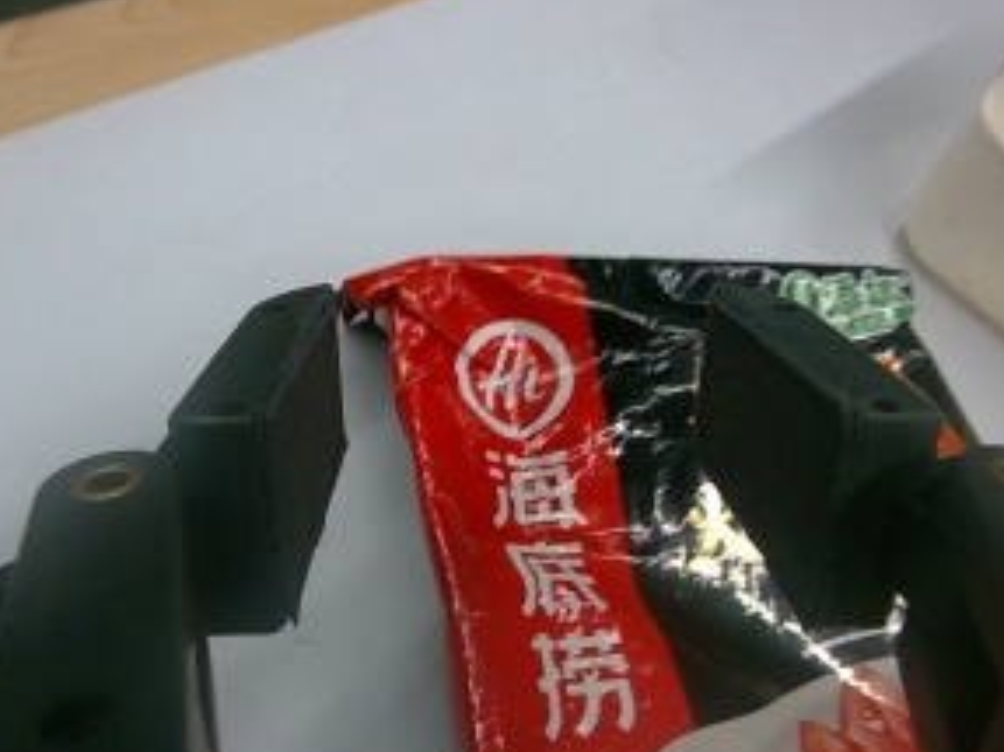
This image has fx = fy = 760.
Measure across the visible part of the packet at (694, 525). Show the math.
Actual size ≈ 9.9 cm
Endpoints: (625, 259), (744, 716)
Size in the image = sqrt((744 - 625)^2 + (716 - 259)^2) = 472 px
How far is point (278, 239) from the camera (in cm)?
20.9
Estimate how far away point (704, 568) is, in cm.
14.8
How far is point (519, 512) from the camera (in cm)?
14.8
